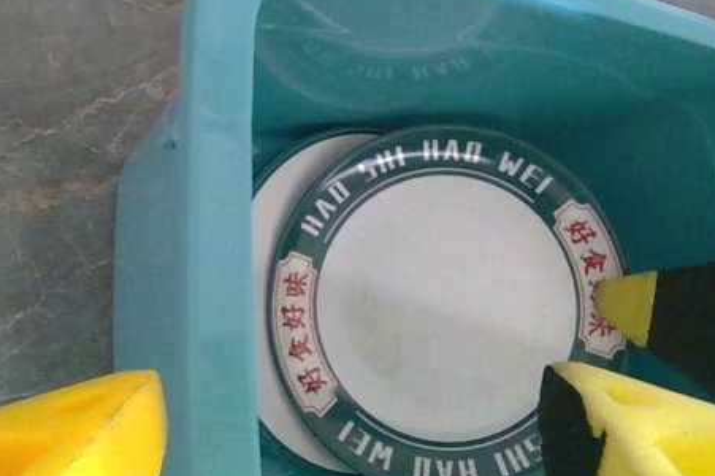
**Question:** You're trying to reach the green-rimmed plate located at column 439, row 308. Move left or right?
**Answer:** Right.

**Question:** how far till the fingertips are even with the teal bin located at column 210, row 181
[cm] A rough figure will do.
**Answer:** Around 5 cm to go.

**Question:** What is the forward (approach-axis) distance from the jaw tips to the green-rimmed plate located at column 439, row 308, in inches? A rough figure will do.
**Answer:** The green-rimmed plate located at column 439, row 308: 7 in.

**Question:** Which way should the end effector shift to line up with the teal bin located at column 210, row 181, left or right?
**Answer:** Left, as far as I can tell.

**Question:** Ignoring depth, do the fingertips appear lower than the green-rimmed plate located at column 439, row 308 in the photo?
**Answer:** Yes.

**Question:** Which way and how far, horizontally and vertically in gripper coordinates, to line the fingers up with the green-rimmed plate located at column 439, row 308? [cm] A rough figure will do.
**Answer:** Go 4 cm to the right and 12 cm down.

